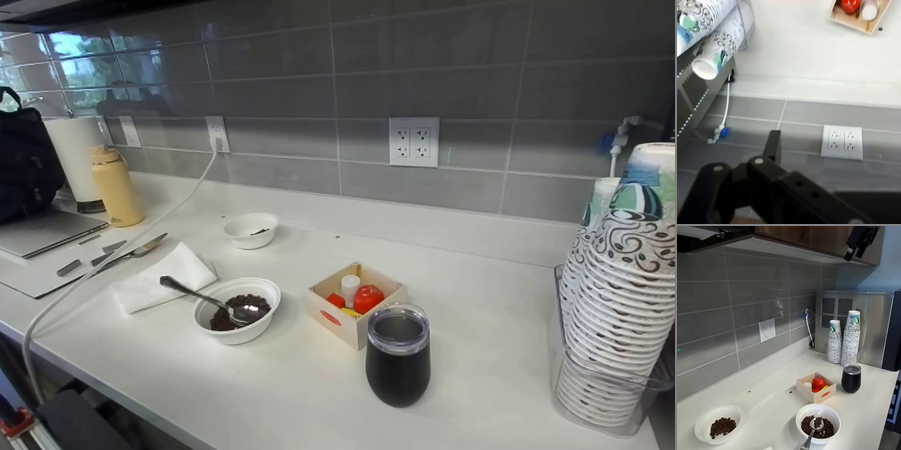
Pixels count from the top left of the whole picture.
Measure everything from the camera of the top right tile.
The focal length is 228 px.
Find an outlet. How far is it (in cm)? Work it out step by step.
Pixel: (841, 141)
Edges: (822, 141), (862, 144)
Size in the image = √((862 − 822)² + (144 − 141)²) = 40 px
True size ≈ 13.0 cm
Depth = focal length × true size / size in the image = 228 × 13.0 / 40 = 74.1 cm
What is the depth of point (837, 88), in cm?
86.7
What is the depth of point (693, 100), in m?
0.640
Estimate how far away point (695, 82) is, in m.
0.639
